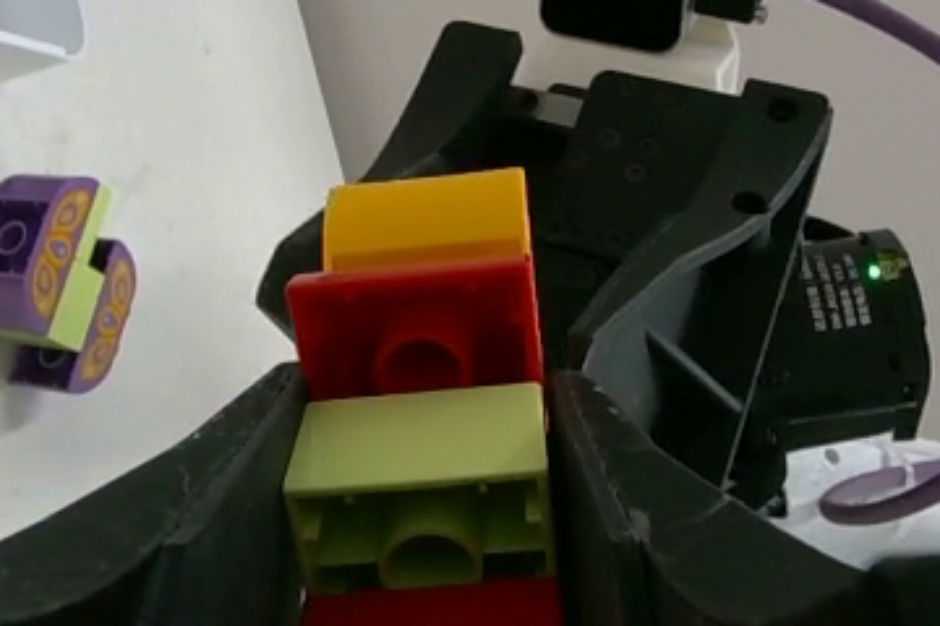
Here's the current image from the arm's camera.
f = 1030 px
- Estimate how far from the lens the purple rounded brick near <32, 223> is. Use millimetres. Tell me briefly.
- 373 mm or so.
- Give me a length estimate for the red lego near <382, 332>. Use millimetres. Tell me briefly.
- around 33 mm
